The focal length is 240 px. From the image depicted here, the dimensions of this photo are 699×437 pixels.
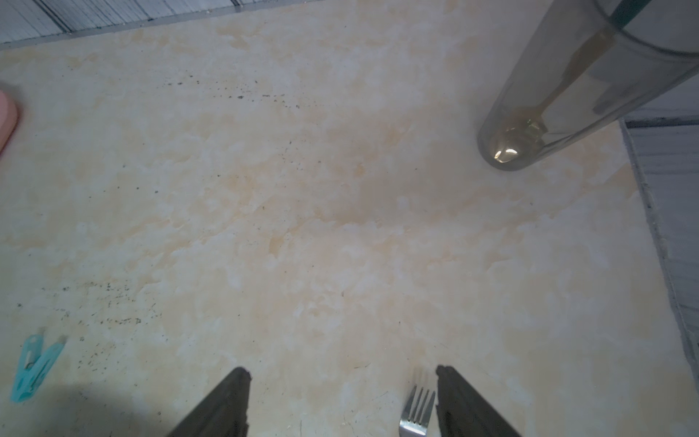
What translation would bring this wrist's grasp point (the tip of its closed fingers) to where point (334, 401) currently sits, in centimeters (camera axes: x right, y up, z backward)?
(-1.0, -9.3, -12.5)

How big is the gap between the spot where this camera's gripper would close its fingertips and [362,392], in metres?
0.151

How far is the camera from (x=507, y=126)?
0.652ft

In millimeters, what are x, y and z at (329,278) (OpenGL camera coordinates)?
(-15, -44, -239)

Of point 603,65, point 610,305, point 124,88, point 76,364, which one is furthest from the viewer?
point 124,88

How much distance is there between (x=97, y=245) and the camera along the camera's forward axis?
0.263m

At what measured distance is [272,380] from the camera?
22.7cm

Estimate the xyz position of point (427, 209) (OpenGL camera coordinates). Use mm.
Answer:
(83, 18, -243)

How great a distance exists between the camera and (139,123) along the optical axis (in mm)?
287

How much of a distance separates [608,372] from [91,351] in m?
0.482

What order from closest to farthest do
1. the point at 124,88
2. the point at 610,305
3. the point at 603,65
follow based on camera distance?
the point at 603,65 → the point at 610,305 → the point at 124,88

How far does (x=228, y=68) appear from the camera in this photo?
0.291 m

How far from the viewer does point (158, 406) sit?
0.754 feet

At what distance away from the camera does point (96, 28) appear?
12.67 inches

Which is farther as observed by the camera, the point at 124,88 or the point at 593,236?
the point at 124,88

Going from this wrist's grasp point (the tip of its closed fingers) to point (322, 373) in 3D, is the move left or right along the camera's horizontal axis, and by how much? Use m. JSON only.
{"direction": "left", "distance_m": 0.021}

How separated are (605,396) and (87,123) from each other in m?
0.591

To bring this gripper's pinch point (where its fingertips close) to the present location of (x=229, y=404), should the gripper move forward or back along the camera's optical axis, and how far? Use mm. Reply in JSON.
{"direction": "back", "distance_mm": 19}

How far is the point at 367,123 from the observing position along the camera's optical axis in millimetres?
264

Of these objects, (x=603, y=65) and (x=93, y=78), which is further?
(x=93, y=78)

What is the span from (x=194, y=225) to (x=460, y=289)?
0.274 meters

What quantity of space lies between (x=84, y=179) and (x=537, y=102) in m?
0.444

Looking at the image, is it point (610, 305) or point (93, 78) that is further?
point (93, 78)

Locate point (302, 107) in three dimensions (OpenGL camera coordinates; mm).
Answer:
(-48, 127, -274)

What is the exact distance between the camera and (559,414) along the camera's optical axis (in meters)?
0.206

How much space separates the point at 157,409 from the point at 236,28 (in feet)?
1.305

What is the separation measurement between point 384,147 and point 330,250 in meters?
0.115
